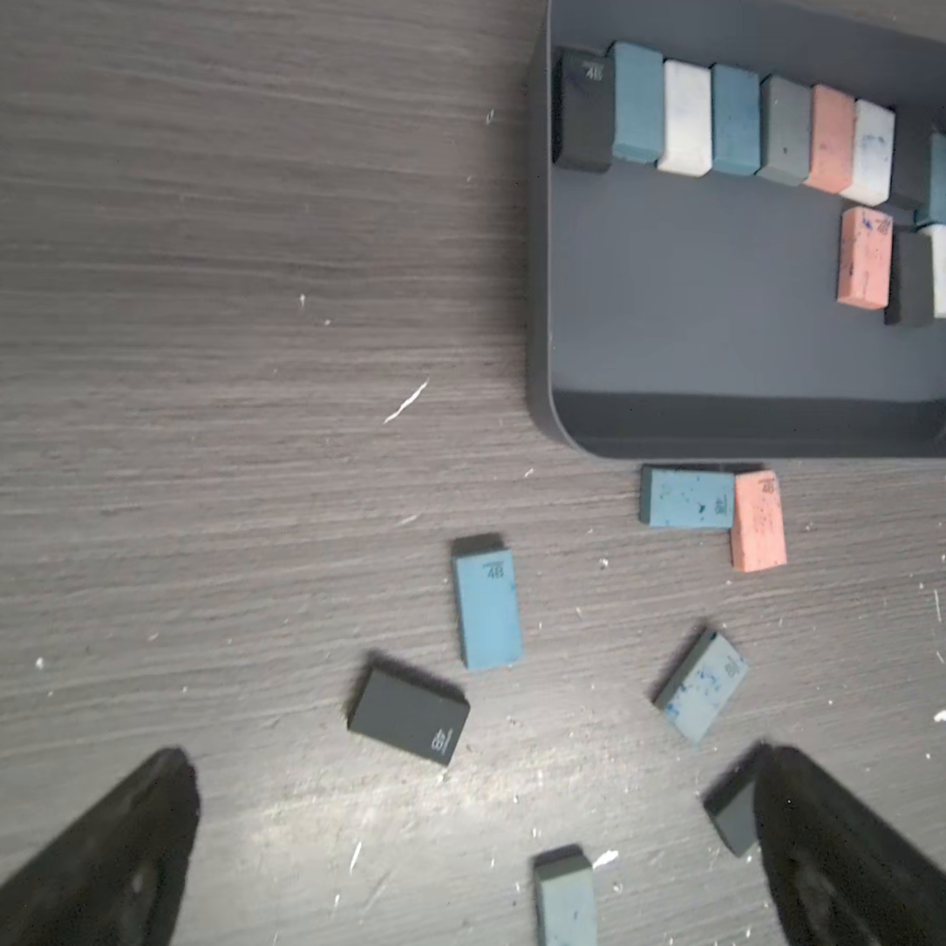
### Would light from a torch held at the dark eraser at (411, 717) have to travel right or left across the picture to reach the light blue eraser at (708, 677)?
Right

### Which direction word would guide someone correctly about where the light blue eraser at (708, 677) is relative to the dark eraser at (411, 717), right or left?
Right

